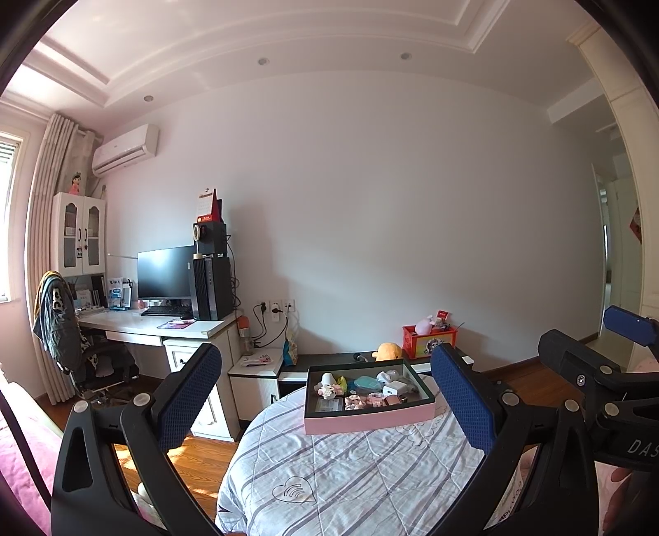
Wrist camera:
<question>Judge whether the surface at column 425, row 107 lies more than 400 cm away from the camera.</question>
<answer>no</answer>
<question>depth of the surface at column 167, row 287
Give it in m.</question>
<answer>1.492</answer>
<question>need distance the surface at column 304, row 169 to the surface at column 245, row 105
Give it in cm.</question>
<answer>76.6</answer>
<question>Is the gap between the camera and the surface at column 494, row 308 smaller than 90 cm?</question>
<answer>no</answer>
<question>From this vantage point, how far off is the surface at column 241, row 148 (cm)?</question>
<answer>161.2</answer>
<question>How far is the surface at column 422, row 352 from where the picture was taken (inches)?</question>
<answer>55.9</answer>
